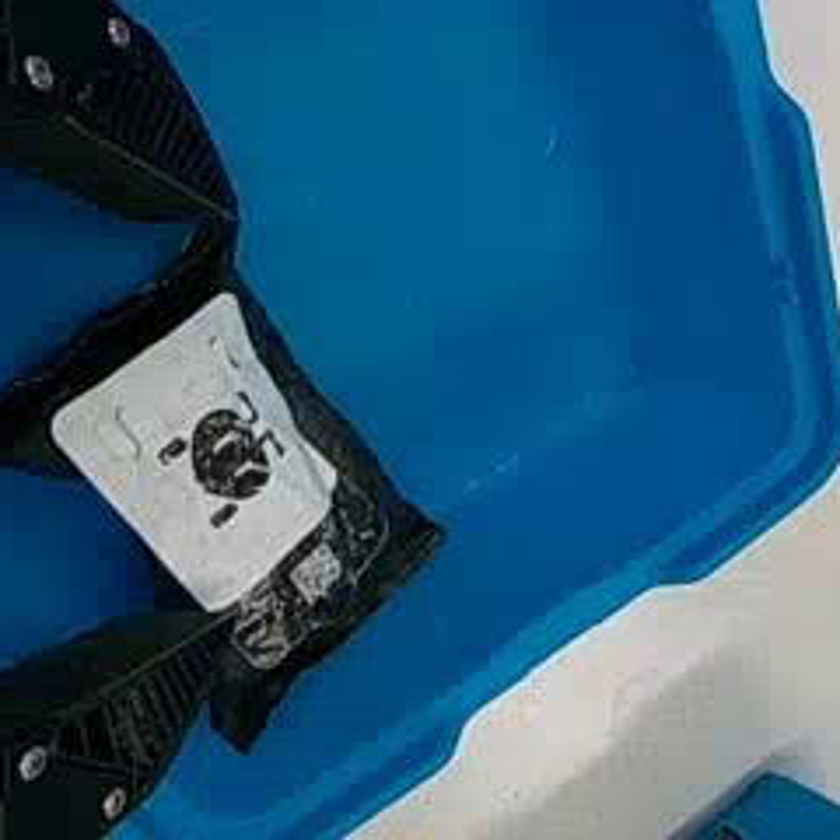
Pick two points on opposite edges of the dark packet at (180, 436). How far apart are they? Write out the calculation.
Physical size ~ 11.1 cm
Endpoints: (74, 336), (369, 615)
Apparent size = sqrt((369 - 74)**2 + (615 - 336)**2) = 406 px
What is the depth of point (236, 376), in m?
0.187
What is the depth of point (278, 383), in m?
0.202
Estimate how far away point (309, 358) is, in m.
0.232
